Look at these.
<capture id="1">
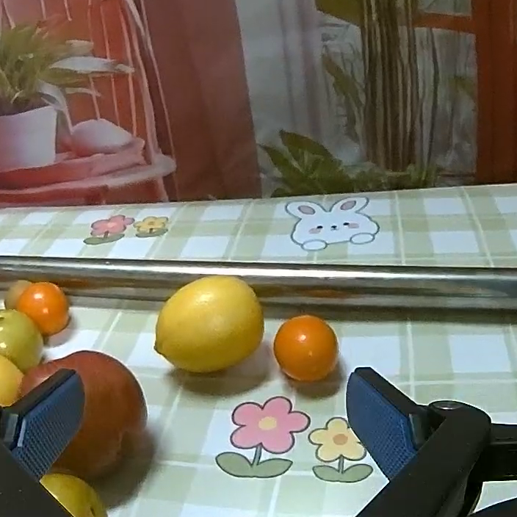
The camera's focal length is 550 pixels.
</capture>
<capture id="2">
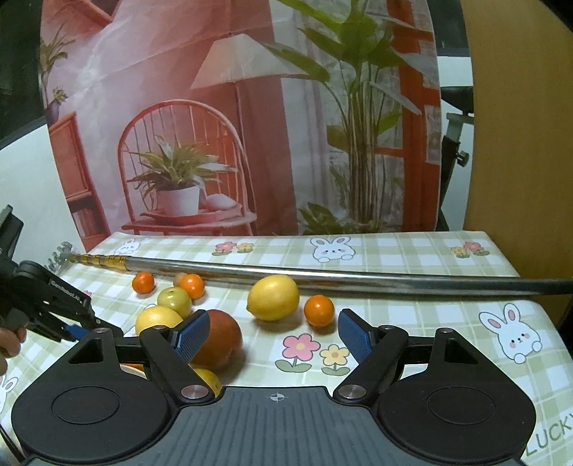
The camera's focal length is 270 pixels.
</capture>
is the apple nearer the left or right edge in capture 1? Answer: left
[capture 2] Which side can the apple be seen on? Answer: left
